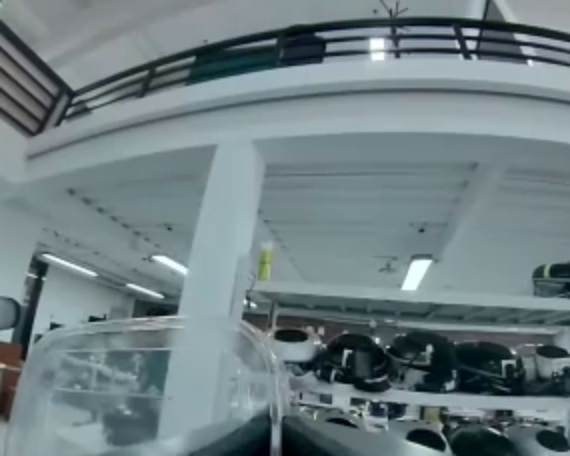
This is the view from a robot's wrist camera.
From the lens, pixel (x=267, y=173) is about 232.4 cm away.
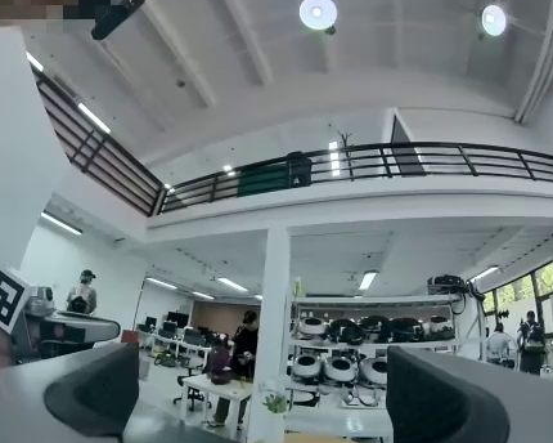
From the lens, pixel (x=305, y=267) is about 383.0 cm away.
